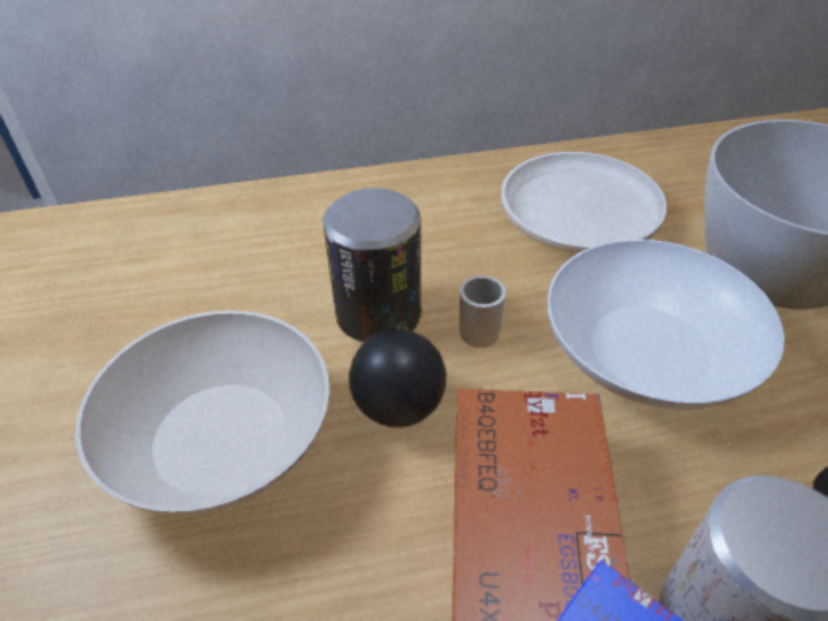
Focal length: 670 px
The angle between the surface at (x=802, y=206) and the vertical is 18 deg.
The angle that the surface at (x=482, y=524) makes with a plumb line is 90 deg.
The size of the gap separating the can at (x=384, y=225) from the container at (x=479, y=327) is 33 mm.
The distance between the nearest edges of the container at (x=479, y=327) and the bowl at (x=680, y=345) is 33 mm.
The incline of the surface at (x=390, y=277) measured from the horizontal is 90 deg.
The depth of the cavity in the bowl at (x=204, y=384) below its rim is 45 mm.
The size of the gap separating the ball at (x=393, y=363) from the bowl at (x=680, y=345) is 88 mm.
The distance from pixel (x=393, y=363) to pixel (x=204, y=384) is 162 mm.
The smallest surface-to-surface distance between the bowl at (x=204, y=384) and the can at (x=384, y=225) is 49 mm.
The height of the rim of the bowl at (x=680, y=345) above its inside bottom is 41 mm.
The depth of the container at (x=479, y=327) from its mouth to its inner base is 47 mm.
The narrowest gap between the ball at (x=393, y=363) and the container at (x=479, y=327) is 48 mm.
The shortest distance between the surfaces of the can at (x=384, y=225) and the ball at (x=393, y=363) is 27 mm.
